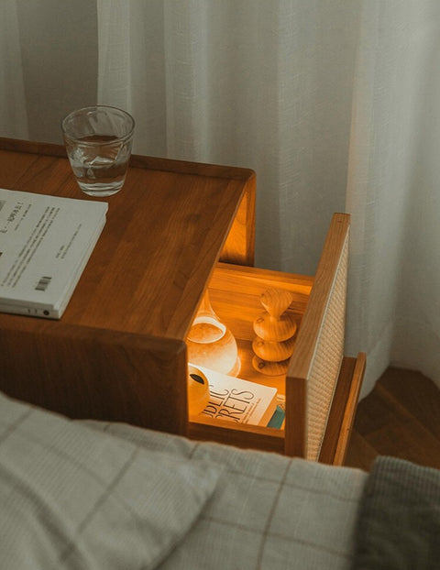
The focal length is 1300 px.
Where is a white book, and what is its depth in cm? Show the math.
Location: (238, 400)
Opposite edges: (197, 367), (274, 411)
Apparent span = √((274 − 197)² + (411 − 367)²) = 89 px
Physical span ≈ 10.4 cm
Depth = focal length × physical span / apparent span = 1300 × 10.4 / 89 = 151.9 cm
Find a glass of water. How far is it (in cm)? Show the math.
Location: (99, 147)
Opposite edges: (96, 105), (102, 195)
Apparent span = √((102 − 96)² + (195 − 105)²) = 90 px
Physical span ≈ 10.3 cm
Depth = focal length × physical span / apparent span = 1300 × 10.3 / 90 = 148.8 cm
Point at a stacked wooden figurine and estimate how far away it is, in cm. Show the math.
Location: (274, 334)
Opposite edges: (270, 375), (278, 289)
Apparent span = √((278 − 270)² + (375 − 289)²) = 86 px
Physical span ≈ 10.4 cm
Depth = focal length × physical span / apparent span = 1300 × 10.4 / 86 = 157.2 cm
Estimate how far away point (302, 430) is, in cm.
134.0
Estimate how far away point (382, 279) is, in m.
1.78
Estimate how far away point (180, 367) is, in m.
1.31
